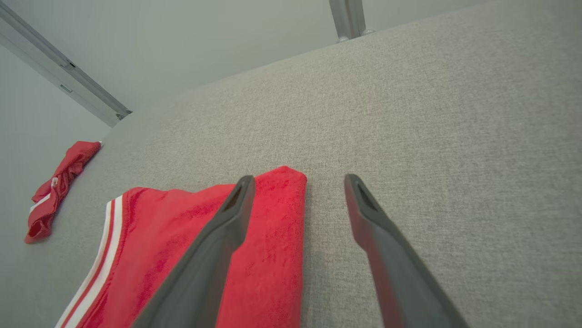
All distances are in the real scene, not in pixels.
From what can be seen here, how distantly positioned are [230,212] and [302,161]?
140 mm

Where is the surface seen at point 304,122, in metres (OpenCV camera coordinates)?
(0.015, -0.046, 0.251)

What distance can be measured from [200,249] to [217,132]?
262 mm

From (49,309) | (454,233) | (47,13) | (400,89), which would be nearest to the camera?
(454,233)

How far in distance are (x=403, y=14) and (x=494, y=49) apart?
42.5 cm

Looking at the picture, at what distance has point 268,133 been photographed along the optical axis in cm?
26.4

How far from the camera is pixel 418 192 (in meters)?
0.163

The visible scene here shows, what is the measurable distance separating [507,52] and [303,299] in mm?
283

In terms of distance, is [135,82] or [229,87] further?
[135,82]

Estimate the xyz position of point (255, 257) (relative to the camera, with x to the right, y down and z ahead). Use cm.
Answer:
(-2.4, 6.5, 15.6)

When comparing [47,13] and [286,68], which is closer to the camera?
[286,68]

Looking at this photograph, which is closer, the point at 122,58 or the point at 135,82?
the point at 122,58

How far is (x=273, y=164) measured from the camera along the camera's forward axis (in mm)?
232

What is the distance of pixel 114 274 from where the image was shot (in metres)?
0.201

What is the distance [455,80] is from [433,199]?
0.126 metres

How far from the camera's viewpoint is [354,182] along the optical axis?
9.9 centimetres

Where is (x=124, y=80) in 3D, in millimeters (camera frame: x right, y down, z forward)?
(-654, -325, 866)

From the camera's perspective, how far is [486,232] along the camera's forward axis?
13.5cm

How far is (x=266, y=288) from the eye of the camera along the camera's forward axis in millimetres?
143

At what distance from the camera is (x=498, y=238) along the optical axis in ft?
0.430

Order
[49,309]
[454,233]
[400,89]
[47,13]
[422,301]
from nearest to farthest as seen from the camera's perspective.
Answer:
[422,301], [454,233], [400,89], [49,309], [47,13]

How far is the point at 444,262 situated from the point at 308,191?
106mm

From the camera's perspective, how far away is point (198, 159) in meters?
0.291
